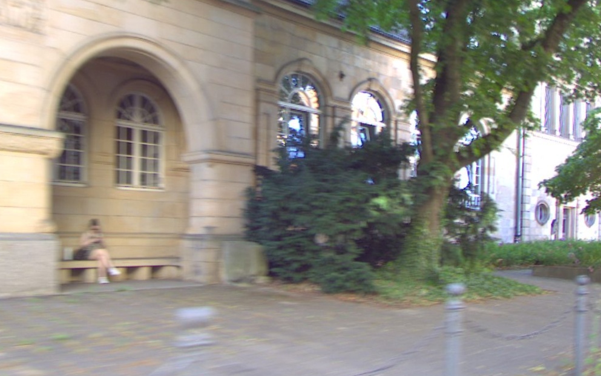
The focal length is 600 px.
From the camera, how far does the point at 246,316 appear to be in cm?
857

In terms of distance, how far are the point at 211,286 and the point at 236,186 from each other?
244 cm

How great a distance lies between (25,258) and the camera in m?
9.72

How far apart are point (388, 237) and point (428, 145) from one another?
255 cm

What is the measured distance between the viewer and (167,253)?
566 inches

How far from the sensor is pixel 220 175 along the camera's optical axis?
13034mm

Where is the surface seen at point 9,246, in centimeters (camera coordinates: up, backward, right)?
(-92, -954, -487)

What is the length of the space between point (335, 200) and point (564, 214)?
2595 cm

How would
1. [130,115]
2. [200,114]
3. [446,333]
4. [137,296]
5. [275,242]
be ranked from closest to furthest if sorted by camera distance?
[446,333] → [137,296] → [275,242] → [200,114] → [130,115]

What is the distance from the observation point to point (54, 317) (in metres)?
7.66

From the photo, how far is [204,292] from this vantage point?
11.0 metres

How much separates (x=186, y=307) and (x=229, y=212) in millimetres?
4273

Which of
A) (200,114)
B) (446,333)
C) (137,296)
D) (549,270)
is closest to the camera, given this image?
(446,333)

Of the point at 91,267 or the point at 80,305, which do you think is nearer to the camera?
the point at 80,305

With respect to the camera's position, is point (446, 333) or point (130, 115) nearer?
point (446, 333)

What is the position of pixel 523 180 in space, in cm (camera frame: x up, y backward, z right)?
(30, -3077, 1064)

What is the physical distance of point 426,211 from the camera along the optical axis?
42.5 feet

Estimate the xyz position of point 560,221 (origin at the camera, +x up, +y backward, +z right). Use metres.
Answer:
(-1.55, -29.60, 11.90)

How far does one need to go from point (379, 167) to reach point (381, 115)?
10333 millimetres

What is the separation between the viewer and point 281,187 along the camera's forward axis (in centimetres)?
1172

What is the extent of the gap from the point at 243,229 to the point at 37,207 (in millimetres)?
4775

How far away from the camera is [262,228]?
1281 centimetres

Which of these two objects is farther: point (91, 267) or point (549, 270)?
point (549, 270)
